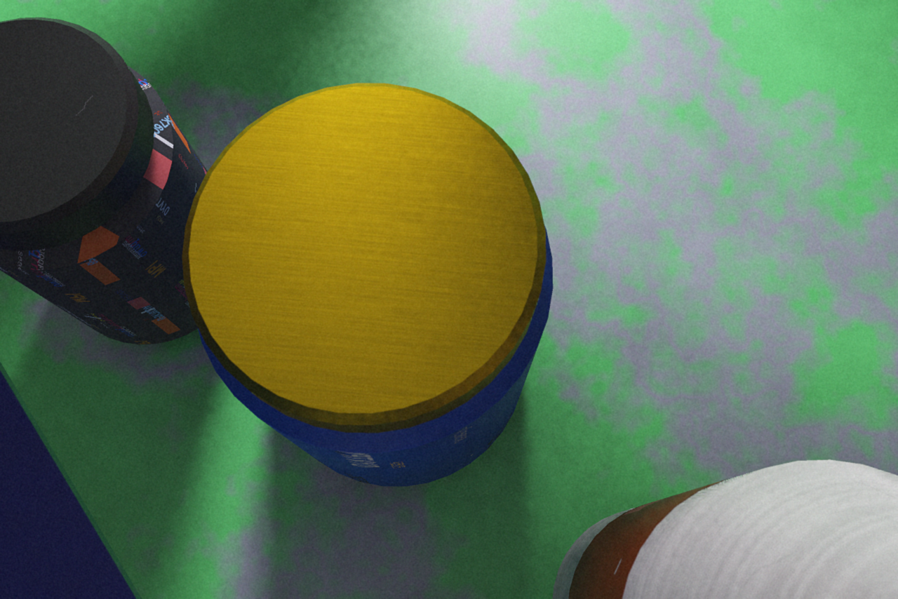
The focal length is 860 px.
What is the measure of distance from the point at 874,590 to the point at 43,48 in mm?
202

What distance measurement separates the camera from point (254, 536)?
271mm

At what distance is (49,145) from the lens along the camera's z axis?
19.8cm

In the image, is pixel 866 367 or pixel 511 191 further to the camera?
pixel 866 367

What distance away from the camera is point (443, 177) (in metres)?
0.18

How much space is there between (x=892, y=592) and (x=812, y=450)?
0.20 meters

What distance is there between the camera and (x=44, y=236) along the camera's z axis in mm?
198

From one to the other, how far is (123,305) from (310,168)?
0.09 metres

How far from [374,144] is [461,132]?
19mm

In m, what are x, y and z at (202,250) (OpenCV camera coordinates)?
(-0.051, -0.010, 0.178)

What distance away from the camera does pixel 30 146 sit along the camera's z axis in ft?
0.65

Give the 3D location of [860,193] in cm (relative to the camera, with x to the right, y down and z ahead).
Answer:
(14.4, -3.7, 30.2)

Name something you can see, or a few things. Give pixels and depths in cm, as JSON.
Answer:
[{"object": "jar", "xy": [371, 278], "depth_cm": 17.6}]

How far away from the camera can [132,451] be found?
27.9 centimetres

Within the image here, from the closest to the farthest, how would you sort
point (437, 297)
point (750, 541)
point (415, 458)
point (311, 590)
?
point (750, 541)
point (437, 297)
point (415, 458)
point (311, 590)

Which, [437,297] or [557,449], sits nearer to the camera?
[437,297]

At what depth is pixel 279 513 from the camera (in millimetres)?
272

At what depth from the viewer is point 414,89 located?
7.46 inches
